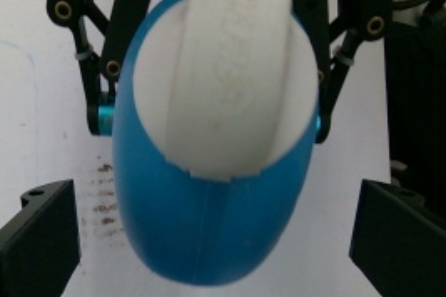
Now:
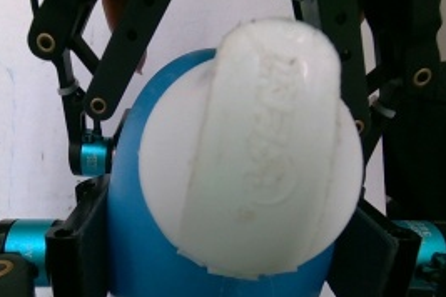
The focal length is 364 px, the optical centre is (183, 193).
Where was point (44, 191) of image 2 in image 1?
[68, 167]
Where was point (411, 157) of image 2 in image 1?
[421, 122]
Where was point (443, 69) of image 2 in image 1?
out of view
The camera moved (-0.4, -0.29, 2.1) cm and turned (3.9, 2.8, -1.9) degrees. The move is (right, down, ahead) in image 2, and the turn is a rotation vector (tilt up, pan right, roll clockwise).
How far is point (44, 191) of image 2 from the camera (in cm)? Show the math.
In image 1: (68, 167)
Lens distortion: small
Corrected for the turn = (68, 167) rotated by (-3.9, -2.8, 1.9) degrees = (49, 187)
Parallax in x = 49 - 44 = 5 px, too small to triangulate
Depth by eye ≈ 29.0 cm
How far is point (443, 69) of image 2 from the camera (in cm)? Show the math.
In image 1: out of view, so can't triangulate
Depth by eye ≈ 37.9 cm
